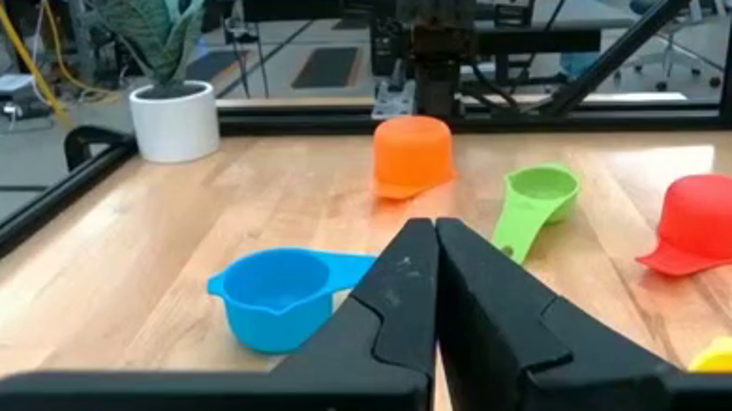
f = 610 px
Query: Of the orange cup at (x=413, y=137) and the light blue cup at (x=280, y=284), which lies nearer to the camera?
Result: The light blue cup.
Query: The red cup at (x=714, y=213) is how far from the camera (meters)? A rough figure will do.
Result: 0.45 meters.
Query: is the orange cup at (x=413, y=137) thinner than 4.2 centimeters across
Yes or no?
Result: No.
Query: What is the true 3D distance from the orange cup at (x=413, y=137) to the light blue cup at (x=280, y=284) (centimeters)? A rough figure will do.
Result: 23 centimeters.
